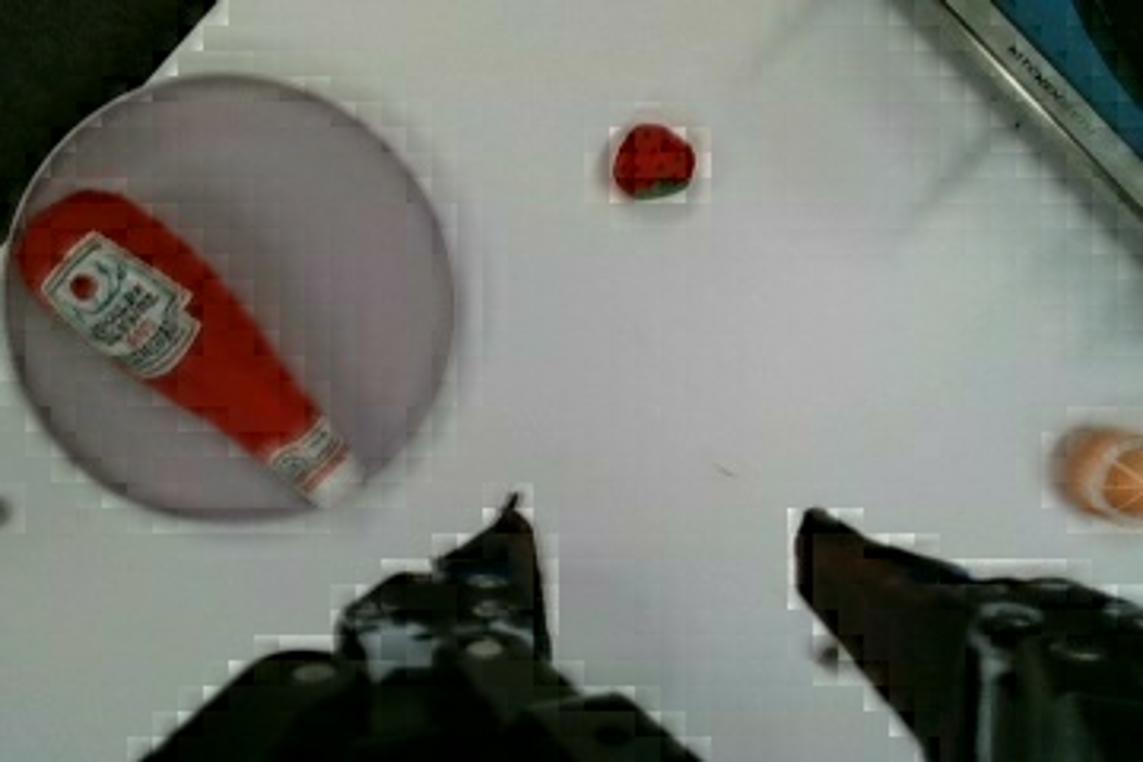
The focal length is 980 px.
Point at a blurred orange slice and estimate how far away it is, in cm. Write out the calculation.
Pixel: (1103, 471)
Endpoints: (1095, 423), (1095, 515)
Apparent size = 515 - 423 = 92 px
Physical size ≈ 5.3 cm
Depth = focal length · physical size / apparent size = 980 · 5.3 / 92 = 56.5 cm
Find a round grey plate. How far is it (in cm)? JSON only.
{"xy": [385, 239], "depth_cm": 53.3}
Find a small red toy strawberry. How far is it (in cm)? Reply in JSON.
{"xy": [652, 160], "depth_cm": 55.2}
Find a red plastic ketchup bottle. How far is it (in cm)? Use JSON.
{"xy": [179, 341], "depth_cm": 48.7}
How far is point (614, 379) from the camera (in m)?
0.558
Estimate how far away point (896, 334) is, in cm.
56.3
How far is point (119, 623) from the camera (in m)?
0.549
